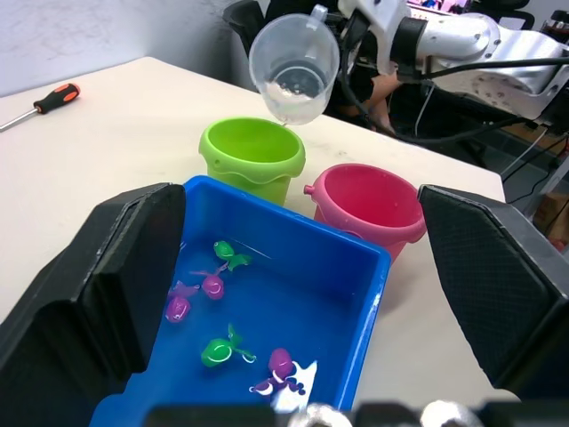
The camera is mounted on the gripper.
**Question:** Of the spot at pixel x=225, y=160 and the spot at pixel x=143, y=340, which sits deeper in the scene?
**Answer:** the spot at pixel x=225, y=160

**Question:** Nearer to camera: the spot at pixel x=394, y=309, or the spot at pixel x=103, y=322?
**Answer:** the spot at pixel x=103, y=322

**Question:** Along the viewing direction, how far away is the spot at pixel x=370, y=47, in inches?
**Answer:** approx. 14.3 inches

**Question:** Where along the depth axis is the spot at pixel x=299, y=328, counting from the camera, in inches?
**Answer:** approx. 11.6 inches

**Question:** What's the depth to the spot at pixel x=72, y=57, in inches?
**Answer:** approx. 26.3 inches

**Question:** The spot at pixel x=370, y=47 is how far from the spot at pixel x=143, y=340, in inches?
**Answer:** approx. 14.8 inches

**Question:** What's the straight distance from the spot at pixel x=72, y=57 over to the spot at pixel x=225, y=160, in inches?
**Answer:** approx. 21.5 inches

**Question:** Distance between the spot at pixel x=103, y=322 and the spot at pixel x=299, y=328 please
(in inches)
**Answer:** approx. 9.9 inches

